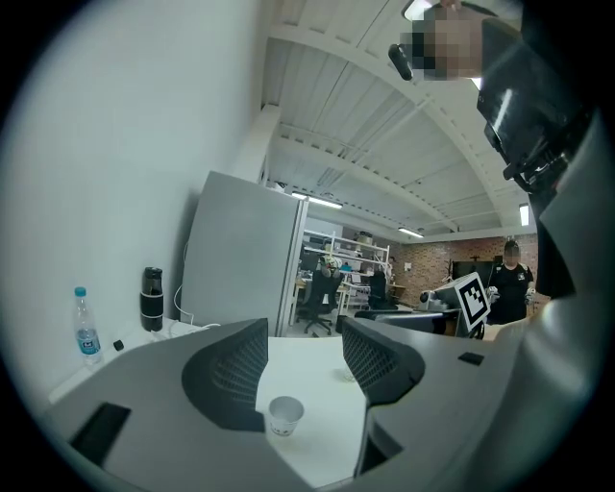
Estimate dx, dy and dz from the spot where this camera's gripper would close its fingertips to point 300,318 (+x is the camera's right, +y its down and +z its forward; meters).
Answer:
(-0.157, 1.366, 2.518)

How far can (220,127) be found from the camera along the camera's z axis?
0.692 m

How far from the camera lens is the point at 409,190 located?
2.643 metres

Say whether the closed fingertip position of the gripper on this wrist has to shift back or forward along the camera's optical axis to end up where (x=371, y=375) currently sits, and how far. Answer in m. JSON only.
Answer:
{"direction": "back", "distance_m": 0.045}

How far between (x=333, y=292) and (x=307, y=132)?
251.5cm

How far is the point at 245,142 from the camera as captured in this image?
4.119 feet

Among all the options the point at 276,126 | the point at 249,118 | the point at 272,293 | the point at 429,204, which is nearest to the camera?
the point at 272,293

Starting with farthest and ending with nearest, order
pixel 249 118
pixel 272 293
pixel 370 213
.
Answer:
pixel 370 213 → pixel 249 118 → pixel 272 293

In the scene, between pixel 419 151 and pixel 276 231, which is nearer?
pixel 276 231

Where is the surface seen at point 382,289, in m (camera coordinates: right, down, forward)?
(1.712, 1.026, 3.045)

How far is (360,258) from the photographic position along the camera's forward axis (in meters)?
4.092

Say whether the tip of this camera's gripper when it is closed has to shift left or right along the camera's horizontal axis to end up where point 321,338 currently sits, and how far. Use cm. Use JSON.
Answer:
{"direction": "right", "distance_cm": 6.4}

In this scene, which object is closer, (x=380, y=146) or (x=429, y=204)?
(x=380, y=146)

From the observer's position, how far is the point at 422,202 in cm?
282.7

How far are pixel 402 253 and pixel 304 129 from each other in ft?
17.425

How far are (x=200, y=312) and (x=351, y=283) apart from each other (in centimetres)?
345.0

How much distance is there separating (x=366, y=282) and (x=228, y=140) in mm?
4195

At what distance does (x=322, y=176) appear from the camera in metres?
2.926

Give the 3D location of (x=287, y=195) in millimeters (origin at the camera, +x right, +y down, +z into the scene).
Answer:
(-111, -272, 770)

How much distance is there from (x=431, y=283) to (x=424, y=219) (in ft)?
7.035

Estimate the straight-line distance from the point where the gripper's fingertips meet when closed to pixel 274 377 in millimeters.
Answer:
488

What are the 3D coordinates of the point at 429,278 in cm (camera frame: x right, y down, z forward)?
(405.5, 111.6, 400.4)

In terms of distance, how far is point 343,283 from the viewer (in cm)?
353.4

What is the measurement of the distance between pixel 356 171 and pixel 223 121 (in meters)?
2.200

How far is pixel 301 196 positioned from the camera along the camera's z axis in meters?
2.998

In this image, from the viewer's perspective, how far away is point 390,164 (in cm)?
210.4
